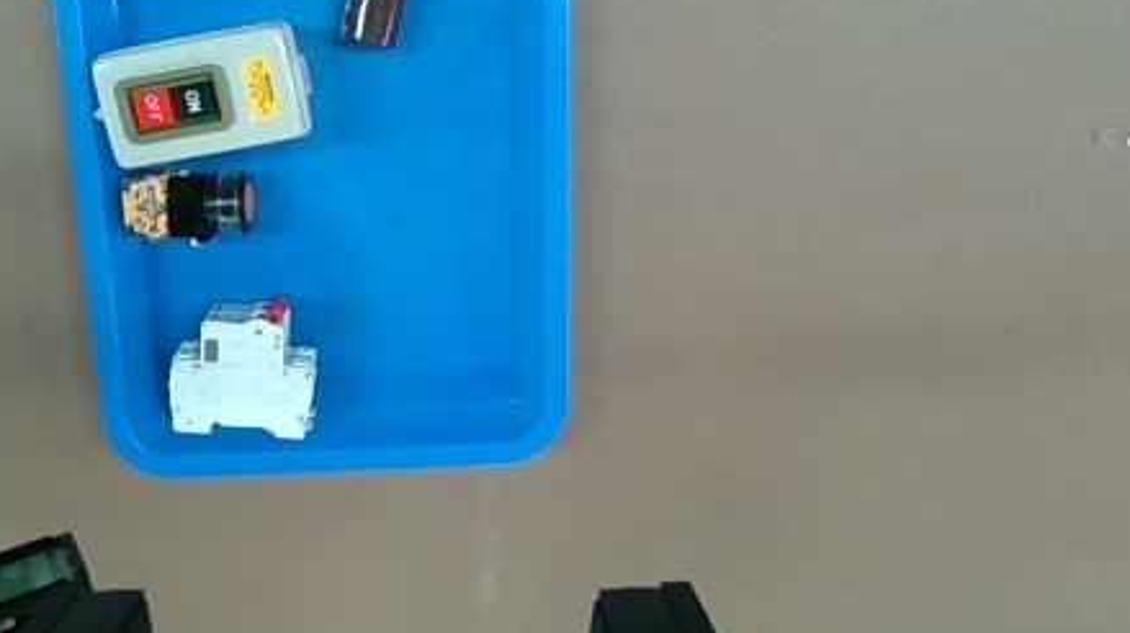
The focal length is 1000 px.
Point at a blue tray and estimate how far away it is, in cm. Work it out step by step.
Position in the image: (413, 232)
Endpoints: (73, 170), (569, 159)
Apparent size = sqrt((569 - 73)^2 + (170 - 159)^2) = 496 px
True size: about 26.2 cm
Distance = focal length * true size / apparent size = 1000 * 26.2 / 496 = 52.8 cm
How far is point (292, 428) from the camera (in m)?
0.558
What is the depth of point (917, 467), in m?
0.620
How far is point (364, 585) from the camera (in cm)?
62.9
